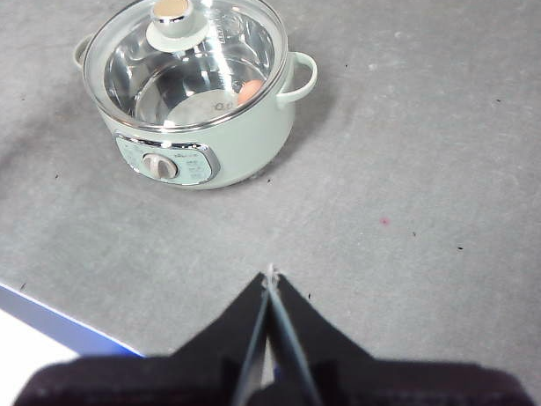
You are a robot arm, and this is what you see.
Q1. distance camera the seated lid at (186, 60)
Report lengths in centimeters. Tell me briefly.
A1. Looks like 54.2 cm.

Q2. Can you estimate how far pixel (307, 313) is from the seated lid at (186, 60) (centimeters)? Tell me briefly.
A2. About 50.9 cm.

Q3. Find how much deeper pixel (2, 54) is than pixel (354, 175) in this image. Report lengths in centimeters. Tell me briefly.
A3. Roughly 17.4 cm.

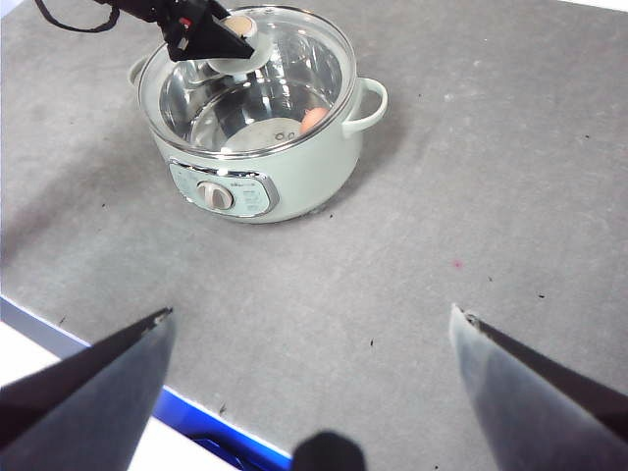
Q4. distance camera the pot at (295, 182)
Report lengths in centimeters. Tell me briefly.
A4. Looks like 46.4 cm.

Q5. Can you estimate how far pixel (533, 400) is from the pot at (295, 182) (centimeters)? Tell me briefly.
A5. About 38.8 cm.

